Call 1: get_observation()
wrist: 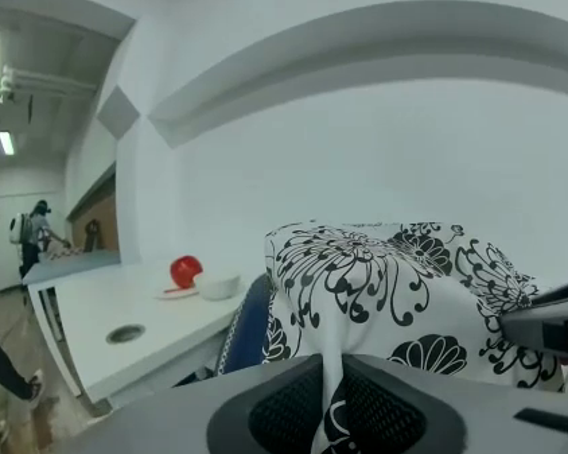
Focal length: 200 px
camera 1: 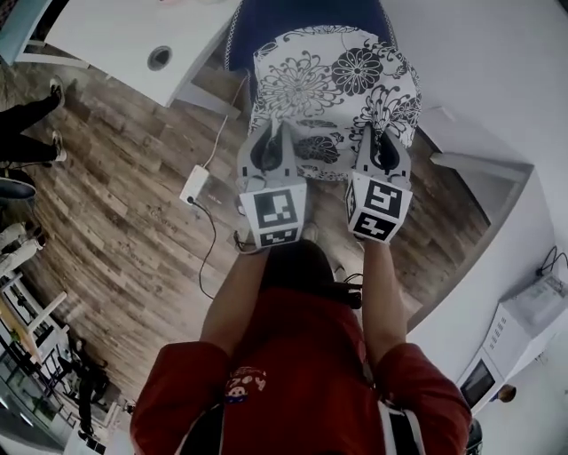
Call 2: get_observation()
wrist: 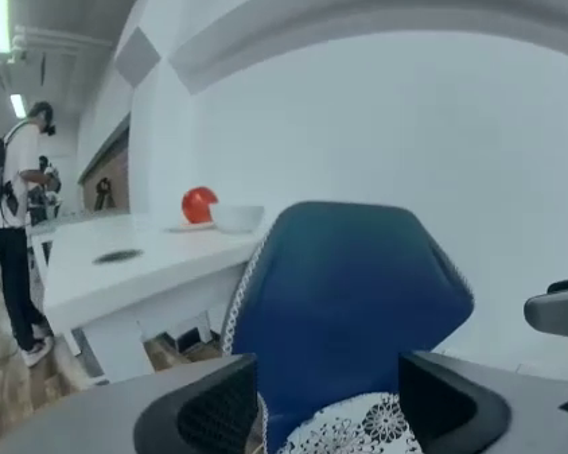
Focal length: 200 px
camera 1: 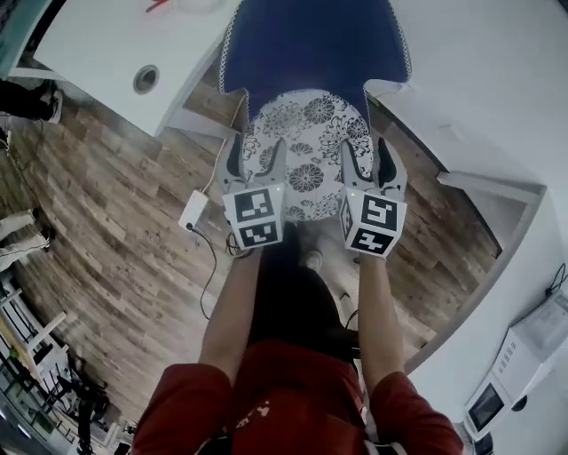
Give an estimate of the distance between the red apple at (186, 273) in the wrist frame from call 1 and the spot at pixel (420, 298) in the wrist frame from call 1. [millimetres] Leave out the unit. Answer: 632
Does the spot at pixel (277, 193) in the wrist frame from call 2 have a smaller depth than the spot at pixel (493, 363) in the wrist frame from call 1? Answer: Nope.
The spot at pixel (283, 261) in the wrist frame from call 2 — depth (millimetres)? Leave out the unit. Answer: 289
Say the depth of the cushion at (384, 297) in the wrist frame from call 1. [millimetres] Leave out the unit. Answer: 106
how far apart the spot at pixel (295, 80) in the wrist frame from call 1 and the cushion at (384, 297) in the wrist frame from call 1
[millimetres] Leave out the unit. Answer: 746
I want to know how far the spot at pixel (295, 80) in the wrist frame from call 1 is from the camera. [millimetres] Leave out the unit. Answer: 624
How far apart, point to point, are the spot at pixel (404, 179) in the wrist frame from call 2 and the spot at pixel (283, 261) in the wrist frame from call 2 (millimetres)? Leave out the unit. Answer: 379
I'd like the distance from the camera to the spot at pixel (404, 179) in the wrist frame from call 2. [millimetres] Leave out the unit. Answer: 448
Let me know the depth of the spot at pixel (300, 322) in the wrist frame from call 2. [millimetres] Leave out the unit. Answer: 272
